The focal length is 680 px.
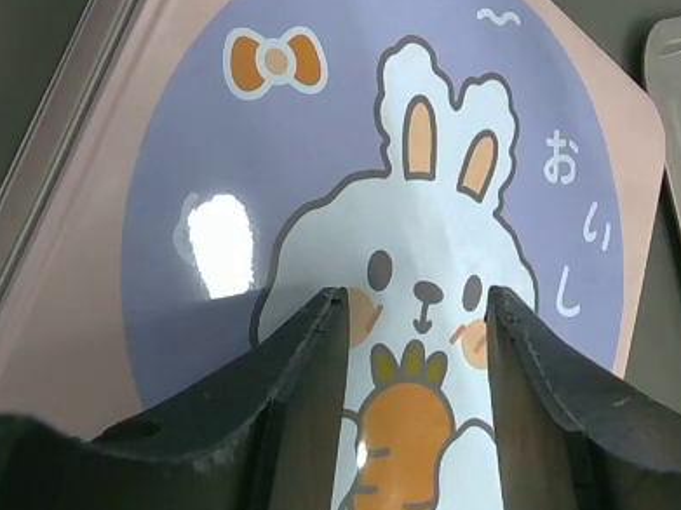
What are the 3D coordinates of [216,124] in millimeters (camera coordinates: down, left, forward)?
(-25, 24, 133)

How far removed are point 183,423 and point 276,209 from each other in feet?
0.228

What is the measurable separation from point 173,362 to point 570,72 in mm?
147

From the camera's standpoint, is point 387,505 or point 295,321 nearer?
point 295,321

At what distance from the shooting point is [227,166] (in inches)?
5.32

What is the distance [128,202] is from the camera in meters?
0.122

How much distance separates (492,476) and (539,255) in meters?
0.062

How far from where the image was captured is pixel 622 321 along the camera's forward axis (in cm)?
21.5

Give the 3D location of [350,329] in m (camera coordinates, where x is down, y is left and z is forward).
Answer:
(0.017, -0.003, 0.156)

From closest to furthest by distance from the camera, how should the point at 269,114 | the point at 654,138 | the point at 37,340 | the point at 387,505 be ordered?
the point at 37,340 < the point at 269,114 < the point at 387,505 < the point at 654,138

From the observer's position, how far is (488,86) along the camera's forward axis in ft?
0.597

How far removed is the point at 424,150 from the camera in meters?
0.168

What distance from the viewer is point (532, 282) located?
190 millimetres

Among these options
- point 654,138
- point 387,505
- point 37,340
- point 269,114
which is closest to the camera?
point 37,340

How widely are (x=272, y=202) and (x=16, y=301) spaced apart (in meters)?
0.050

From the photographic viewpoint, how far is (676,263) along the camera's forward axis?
359mm

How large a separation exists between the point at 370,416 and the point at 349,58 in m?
0.082

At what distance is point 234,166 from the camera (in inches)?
5.36

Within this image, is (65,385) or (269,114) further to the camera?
(269,114)

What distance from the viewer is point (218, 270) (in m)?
0.134

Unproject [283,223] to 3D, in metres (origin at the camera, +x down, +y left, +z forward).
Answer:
(-0.007, 0.012, 0.144)

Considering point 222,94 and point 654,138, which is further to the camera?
point 654,138

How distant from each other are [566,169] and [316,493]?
132 mm
